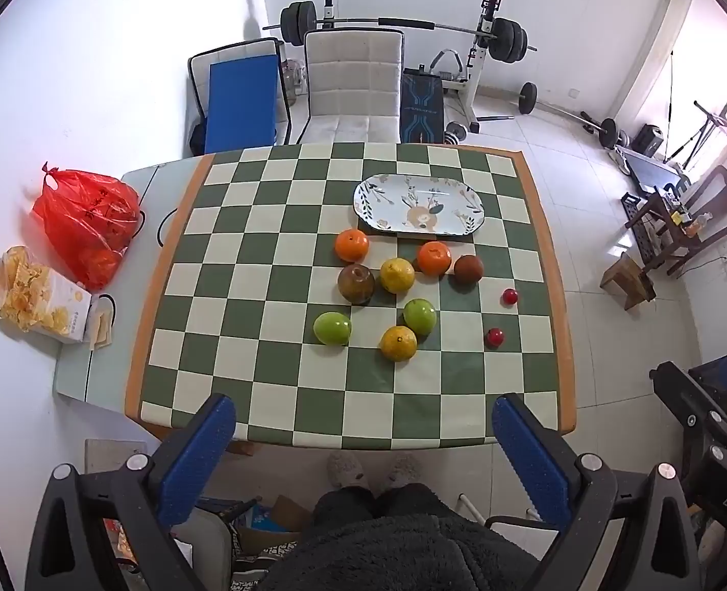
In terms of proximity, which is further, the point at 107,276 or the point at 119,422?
the point at 119,422

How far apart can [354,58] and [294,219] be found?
89.1 cm

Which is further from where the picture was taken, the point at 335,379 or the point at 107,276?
the point at 107,276

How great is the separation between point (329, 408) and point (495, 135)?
7.047 feet

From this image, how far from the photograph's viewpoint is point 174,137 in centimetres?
97.8

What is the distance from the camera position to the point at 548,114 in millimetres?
2075

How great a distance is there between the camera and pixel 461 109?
199.1 cm

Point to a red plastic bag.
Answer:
(87, 219)

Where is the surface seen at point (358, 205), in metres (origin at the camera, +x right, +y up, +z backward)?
(-0.010, 0.184, -0.620)

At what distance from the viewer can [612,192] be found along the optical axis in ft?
5.628

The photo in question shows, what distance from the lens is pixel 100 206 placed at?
519 millimetres

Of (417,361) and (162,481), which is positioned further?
(417,361)

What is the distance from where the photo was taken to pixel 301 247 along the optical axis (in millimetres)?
605

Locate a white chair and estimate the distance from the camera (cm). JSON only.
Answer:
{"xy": [352, 87], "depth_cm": 111.9}

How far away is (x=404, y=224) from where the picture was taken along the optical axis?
0.618 metres

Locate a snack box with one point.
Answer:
[38,290]

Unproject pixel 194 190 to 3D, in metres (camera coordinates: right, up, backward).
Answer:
(-0.425, 0.266, -0.675)

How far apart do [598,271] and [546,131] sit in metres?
1.297

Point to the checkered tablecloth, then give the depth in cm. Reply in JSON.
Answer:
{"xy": [237, 283], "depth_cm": 57.2}

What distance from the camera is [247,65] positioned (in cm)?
93.3

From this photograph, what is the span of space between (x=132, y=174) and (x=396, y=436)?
1016 mm
